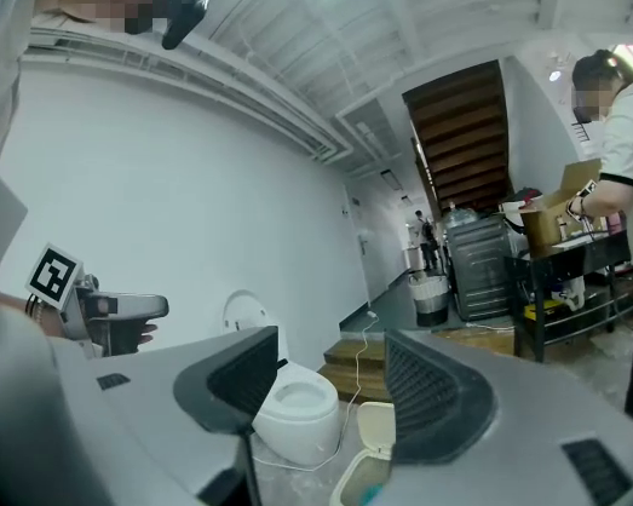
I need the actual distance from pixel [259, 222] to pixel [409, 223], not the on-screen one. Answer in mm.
4669

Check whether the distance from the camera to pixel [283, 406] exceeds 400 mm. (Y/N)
Y

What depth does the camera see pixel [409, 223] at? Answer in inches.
190.4

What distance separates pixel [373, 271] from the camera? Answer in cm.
303.4

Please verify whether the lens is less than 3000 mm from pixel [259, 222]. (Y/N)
Y

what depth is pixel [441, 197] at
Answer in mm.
2517

